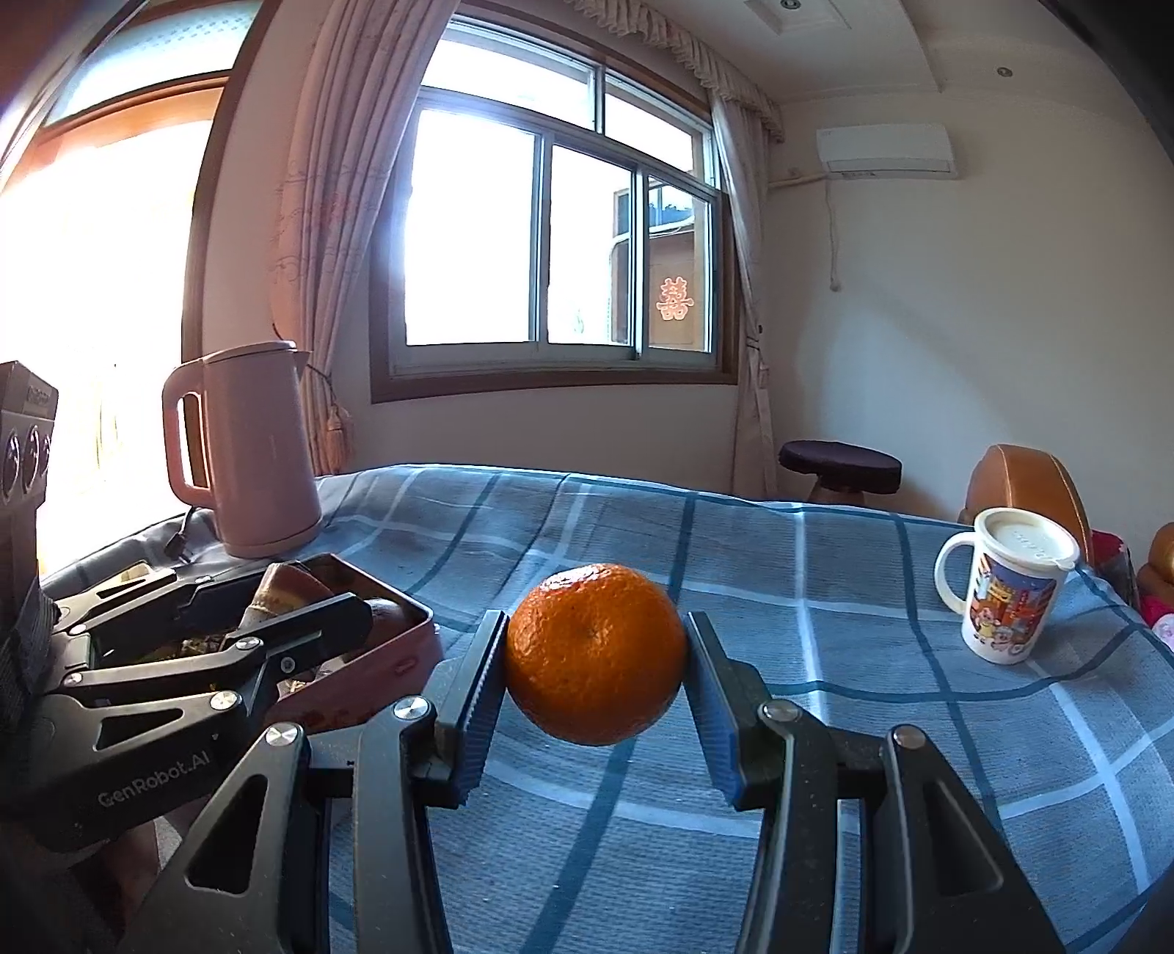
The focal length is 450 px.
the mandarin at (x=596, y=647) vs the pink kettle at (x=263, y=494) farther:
pink kettle
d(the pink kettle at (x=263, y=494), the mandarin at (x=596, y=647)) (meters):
0.460
